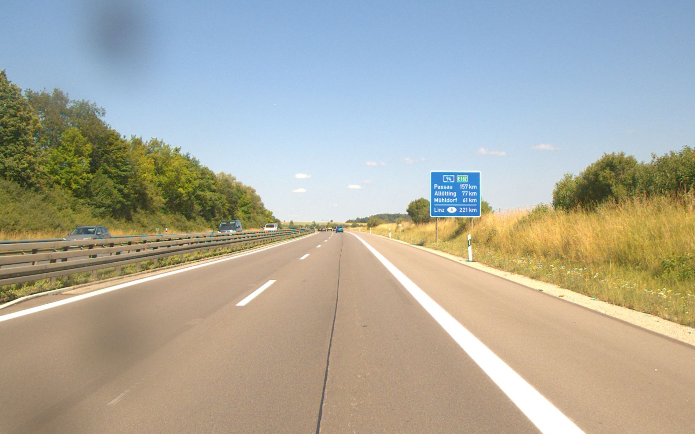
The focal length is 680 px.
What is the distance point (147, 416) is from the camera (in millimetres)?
5509

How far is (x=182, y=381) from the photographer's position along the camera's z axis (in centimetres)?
661

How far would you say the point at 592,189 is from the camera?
28835mm

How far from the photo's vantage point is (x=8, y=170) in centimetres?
5762

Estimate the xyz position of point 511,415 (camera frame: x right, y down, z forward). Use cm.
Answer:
(130, 151, 533)

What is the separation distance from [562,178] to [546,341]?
26680 mm

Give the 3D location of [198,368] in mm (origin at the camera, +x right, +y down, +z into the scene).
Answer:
(-1585, 1541, 7229)

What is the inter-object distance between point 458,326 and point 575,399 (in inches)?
163

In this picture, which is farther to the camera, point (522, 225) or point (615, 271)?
point (522, 225)

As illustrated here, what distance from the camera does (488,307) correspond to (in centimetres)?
1219

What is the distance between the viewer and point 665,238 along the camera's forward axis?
1673cm

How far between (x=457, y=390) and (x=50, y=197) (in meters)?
64.1

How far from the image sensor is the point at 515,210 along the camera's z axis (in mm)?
40907

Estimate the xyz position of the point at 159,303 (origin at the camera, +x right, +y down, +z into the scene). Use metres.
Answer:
(-3.62, 1.59, 13.13)

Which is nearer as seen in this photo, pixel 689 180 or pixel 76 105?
pixel 689 180

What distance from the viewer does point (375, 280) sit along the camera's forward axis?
18.1 m

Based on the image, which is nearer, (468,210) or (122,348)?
(122,348)

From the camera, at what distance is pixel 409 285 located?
16538mm

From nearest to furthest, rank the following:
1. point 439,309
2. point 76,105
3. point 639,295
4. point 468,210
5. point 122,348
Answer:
point 122,348 → point 439,309 → point 639,295 → point 468,210 → point 76,105

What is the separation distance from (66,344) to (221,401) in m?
3.77

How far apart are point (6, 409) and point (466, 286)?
1190 cm

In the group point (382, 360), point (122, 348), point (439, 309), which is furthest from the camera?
point (439, 309)

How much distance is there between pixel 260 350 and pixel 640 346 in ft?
15.4
